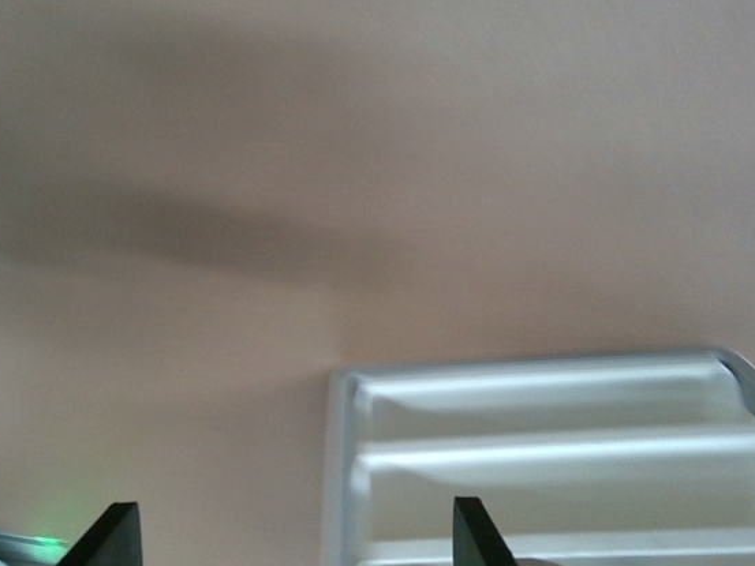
> You're trying to reach the drawer fronts at (548, 454). Move left or right?
right
> Project the fingertip-to-drawer fronts at (548, 454) vector onto the approach axis: how long is it (m)? A rough figure will do. Digits only.
0.14
